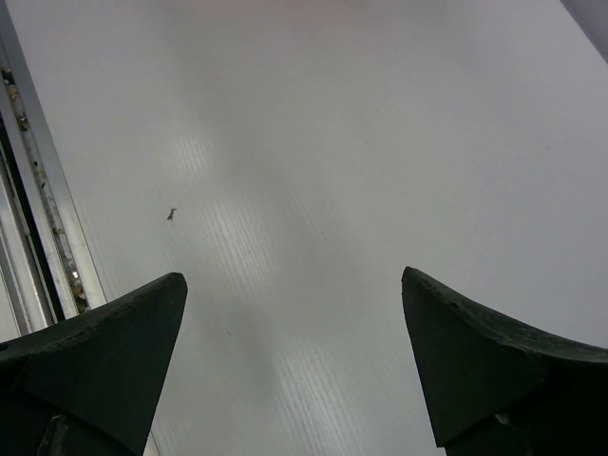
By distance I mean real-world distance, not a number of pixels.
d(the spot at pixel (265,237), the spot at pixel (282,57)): 20.5cm
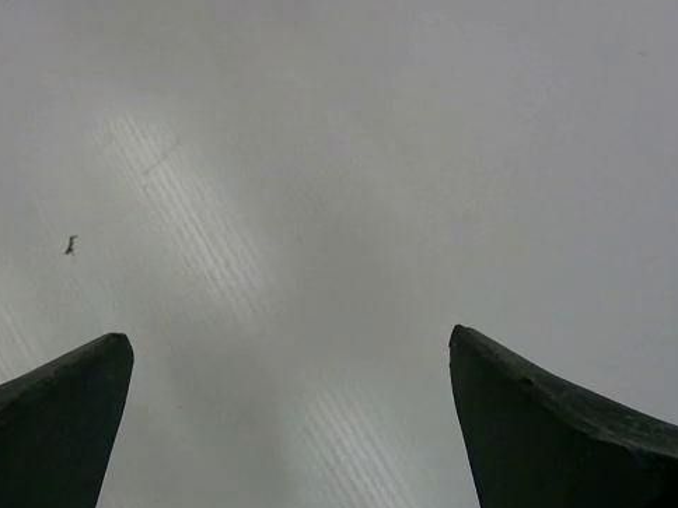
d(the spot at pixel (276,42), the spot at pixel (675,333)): 33.2cm
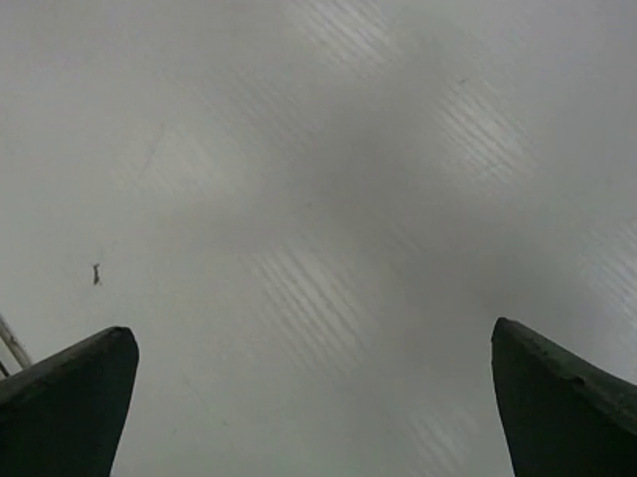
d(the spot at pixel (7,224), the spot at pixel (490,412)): 30.4cm
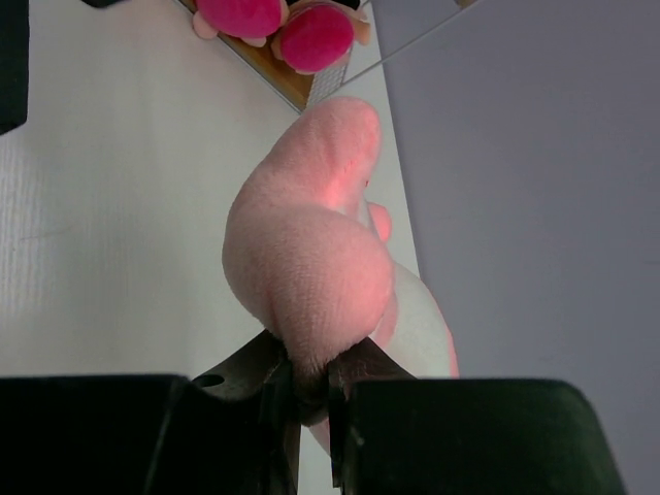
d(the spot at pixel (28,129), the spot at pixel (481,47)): 65.4cm
